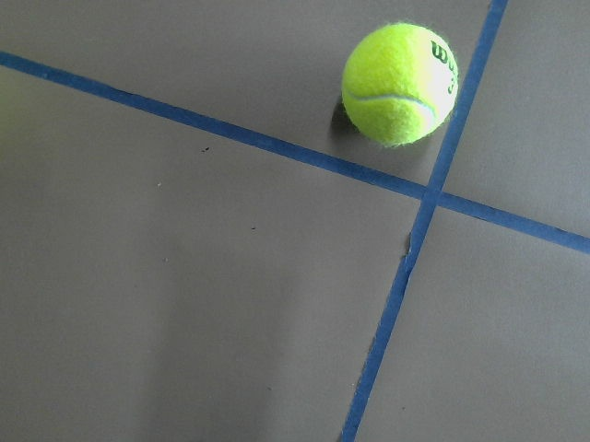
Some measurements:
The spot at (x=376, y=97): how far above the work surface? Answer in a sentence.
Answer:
Its height is 5.8 cm.
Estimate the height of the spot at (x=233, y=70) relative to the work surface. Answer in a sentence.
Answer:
Its height is 0.0 cm.
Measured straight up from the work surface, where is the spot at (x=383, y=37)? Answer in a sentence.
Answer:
It's 5.7 cm up.
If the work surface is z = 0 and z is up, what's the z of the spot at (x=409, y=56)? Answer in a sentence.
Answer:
It's 6.4 cm up.
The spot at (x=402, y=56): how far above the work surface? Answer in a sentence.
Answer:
It's 6.4 cm up.
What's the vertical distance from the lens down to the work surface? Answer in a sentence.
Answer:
It's 29.9 cm up.
